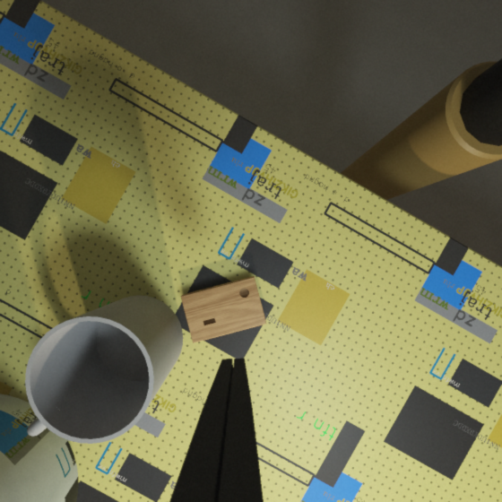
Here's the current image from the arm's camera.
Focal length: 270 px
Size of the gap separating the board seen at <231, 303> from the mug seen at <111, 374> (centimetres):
0.9cm
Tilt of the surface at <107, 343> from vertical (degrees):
90 deg
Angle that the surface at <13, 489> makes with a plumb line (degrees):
10 deg
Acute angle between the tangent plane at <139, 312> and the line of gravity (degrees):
0 deg
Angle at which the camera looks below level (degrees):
89 deg
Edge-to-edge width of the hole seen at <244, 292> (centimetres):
0.9cm
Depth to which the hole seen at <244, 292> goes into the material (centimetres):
0.6cm
